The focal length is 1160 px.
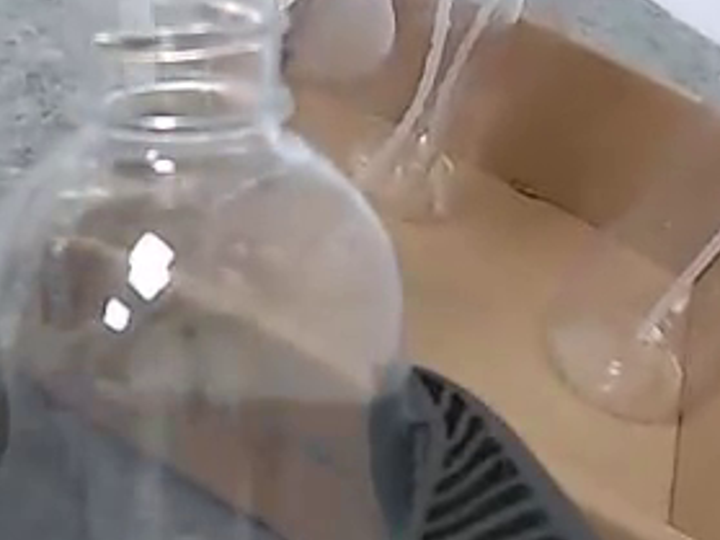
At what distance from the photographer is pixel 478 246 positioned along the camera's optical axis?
0.33 metres

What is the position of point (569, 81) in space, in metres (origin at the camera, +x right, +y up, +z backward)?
(0.056, 0.051, -0.322)

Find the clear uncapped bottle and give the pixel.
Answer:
[176,303]

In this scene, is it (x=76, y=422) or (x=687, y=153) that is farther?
(x=687, y=153)

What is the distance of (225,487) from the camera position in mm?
120

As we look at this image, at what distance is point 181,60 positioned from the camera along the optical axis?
0.11 metres

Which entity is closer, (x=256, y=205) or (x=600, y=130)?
(x=256, y=205)

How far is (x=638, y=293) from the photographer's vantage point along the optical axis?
0.33 m

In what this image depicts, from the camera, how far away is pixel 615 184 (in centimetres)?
33.9

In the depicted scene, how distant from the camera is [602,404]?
307mm

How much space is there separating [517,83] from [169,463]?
22.8 cm

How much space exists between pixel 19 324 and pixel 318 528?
37mm

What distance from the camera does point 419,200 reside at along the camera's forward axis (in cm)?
32.4

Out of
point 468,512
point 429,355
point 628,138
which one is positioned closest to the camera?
point 468,512

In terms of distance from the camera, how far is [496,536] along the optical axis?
102 millimetres

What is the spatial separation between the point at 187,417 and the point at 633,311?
0.23 meters

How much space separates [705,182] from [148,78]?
0.21 metres

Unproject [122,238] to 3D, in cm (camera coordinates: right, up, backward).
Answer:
(-2.3, 0.3, -11.2)
